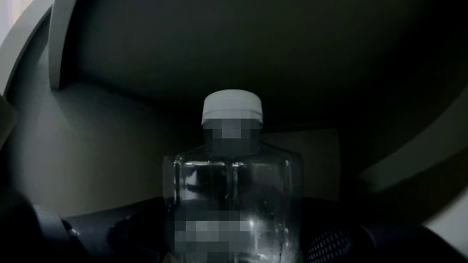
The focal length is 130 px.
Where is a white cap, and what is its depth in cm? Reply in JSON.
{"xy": [228, 103], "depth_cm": 7.3}
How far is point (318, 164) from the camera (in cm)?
25.0
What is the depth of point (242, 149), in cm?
6.8
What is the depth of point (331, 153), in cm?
24.2
